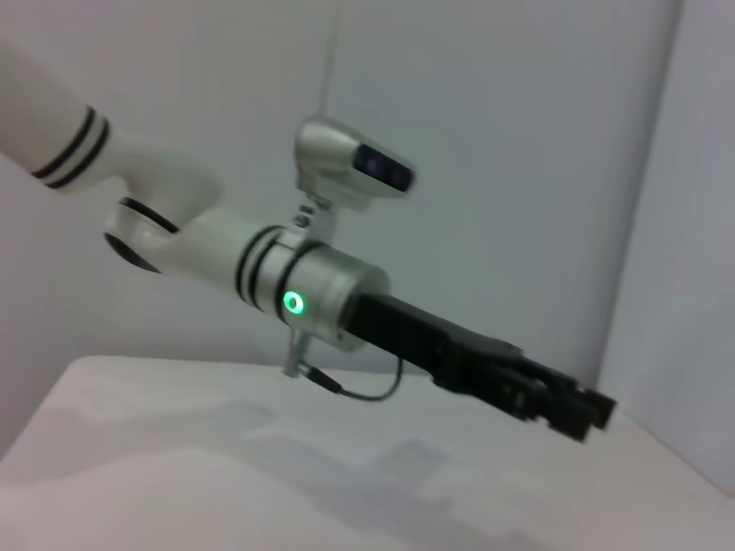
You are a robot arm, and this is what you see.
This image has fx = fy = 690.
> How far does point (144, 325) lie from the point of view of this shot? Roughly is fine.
Approximately 73 cm.
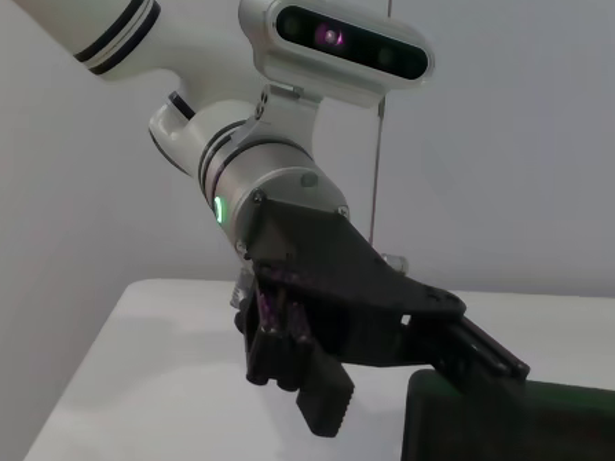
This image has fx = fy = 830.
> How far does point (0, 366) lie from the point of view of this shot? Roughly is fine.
Approximately 81 cm.
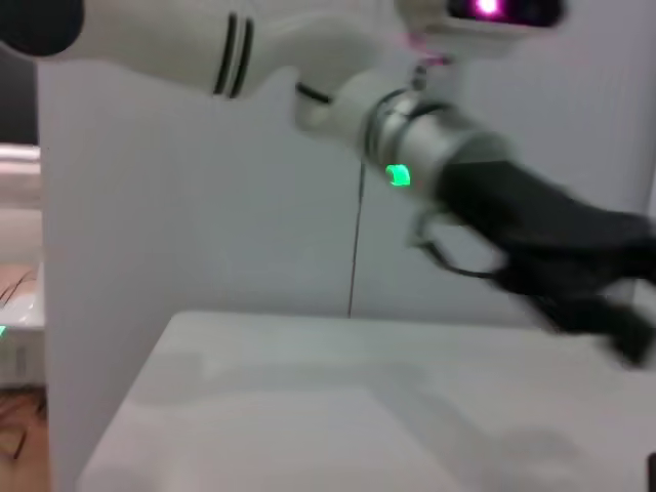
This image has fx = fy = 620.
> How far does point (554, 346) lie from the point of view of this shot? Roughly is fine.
Approximately 75 cm.
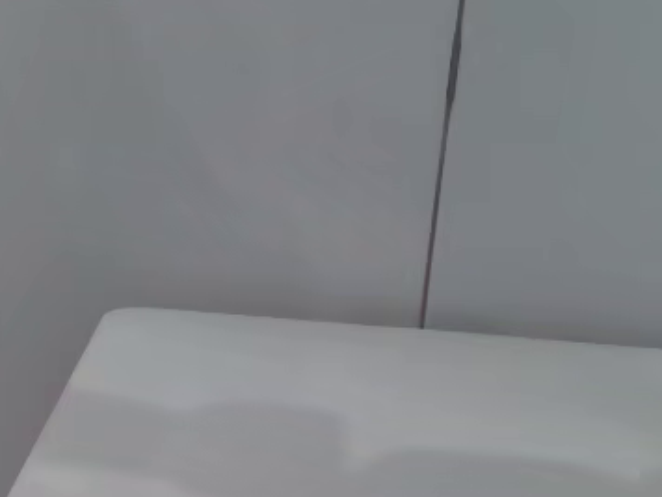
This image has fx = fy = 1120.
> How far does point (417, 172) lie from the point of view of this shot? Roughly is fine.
Approximately 76 cm.
